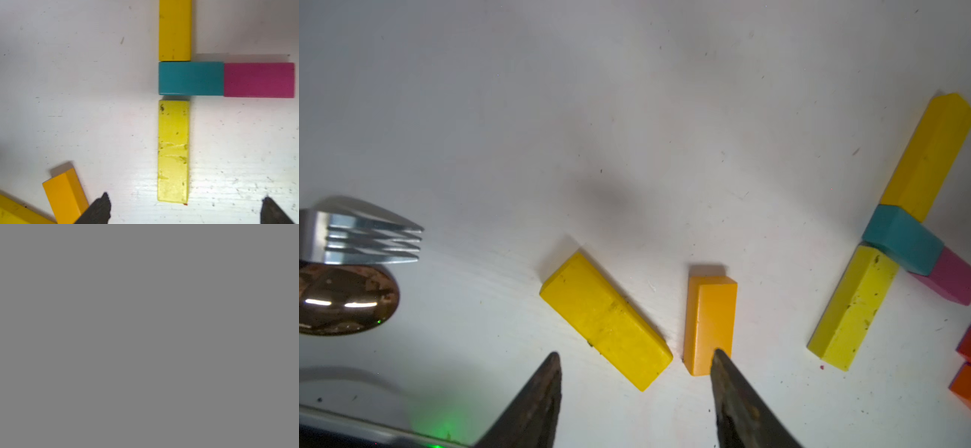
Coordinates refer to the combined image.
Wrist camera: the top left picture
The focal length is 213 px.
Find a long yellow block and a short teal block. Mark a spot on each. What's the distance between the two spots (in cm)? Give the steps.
Long yellow block: pixel (175, 8), depth ≈ 19.4 cm
Short teal block: pixel (190, 79), depth ≈ 19.3 cm
Offset in the image plane ≈ 6.1 cm
Depth offset = 19.4 − 19.3 = 0.1 cm
Total distance = √(offset in the image plane² + depth offset²) = √(6.1² + 0.1²) = 6.1 cm
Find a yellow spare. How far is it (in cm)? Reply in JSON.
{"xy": [14, 223], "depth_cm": 22.0}
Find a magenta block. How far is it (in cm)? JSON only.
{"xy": [259, 80], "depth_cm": 18.5}
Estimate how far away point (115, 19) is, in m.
0.217
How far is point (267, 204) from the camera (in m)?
0.090
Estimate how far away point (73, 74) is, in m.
0.223
